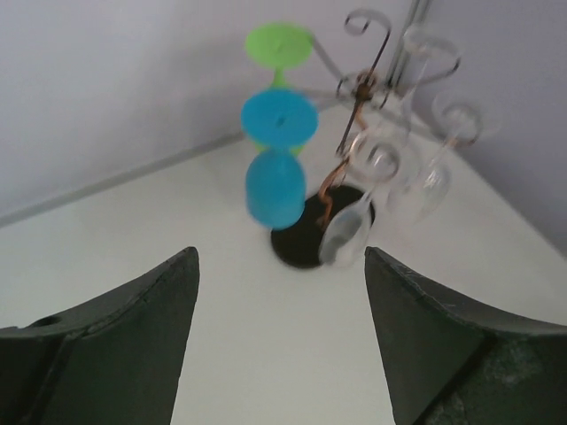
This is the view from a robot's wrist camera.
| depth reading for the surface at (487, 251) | 25.7 in |
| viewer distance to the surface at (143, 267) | 23.5 in |
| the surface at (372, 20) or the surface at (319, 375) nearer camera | the surface at (319, 375) |
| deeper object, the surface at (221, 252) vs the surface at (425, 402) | the surface at (221, 252) |
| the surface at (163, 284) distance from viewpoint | 4.1 in |
